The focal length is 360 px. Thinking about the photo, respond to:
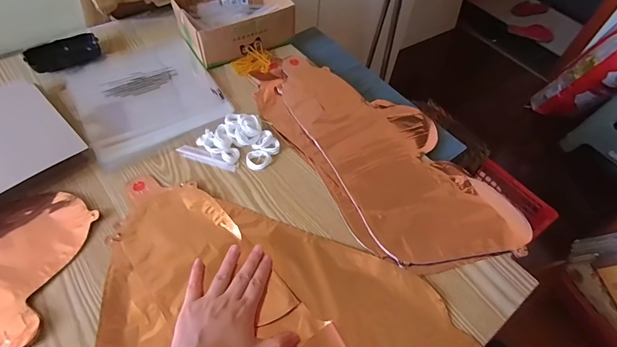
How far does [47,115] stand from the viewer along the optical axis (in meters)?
0.504

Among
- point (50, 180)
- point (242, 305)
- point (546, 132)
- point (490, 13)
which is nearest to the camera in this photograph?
point (242, 305)

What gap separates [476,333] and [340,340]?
157mm

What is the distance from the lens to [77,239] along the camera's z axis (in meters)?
0.430

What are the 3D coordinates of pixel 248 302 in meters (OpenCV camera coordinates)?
(-0.065, 0.140, 0.382)

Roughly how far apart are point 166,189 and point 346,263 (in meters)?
0.259

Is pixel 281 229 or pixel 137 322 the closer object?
pixel 137 322

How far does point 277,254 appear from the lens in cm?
43.6

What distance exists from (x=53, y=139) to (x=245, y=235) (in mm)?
303

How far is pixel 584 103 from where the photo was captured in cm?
165.4

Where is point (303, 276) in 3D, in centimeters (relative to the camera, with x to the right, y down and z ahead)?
(-0.6, 12.3, 42.1)

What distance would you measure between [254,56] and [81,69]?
0.294 meters

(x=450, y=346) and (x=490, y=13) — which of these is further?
(x=490, y=13)

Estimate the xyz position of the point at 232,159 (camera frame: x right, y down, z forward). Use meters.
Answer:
(-0.109, -0.020, 0.514)

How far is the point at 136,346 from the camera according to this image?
1.207 feet

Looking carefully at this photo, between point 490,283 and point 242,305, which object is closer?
point 242,305

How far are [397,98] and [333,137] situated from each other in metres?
0.174

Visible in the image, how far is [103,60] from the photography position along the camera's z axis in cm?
63.4

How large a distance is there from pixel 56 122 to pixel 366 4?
944 millimetres

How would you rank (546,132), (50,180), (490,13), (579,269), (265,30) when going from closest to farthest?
(50,180) < (265,30) < (579,269) < (546,132) < (490,13)

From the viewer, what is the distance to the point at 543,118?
1.803 meters

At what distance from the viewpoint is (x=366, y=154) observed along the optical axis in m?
0.529

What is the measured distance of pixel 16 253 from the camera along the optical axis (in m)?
0.416
